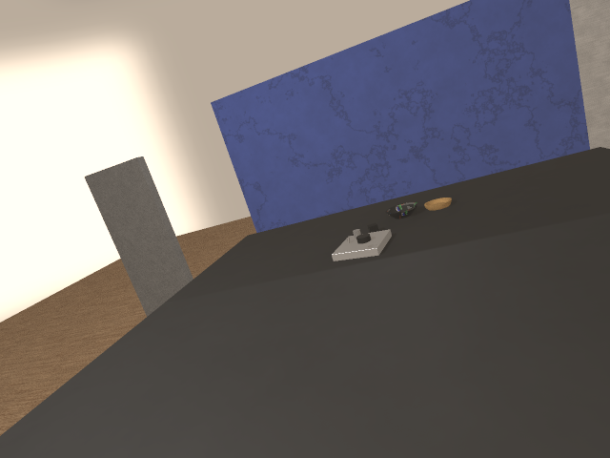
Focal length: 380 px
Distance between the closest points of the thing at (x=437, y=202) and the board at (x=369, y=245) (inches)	6.0 in
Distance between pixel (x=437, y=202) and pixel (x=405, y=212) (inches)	4.1 in
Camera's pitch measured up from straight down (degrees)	77 degrees
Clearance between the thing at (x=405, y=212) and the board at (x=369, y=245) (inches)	4.1 in
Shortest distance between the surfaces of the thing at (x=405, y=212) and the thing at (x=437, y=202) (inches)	0.6 in
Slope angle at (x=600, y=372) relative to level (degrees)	0 degrees
